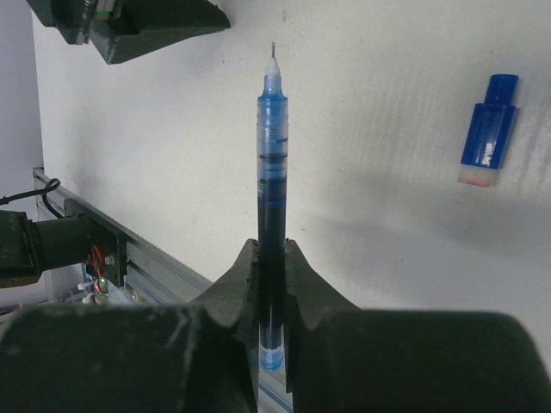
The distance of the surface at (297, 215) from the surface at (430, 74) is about 10.1 centimeters.
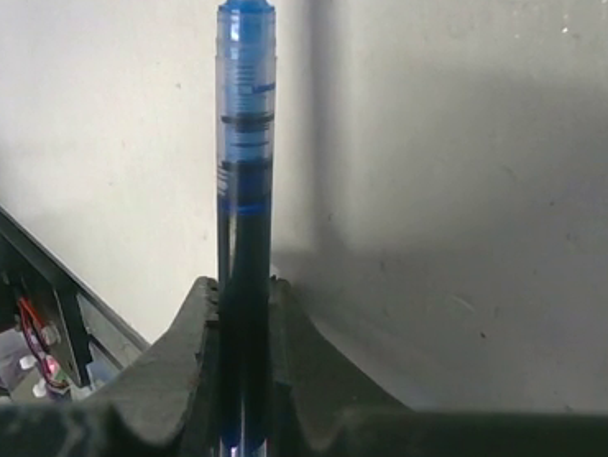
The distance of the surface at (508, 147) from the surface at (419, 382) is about 5.2 centimeters.
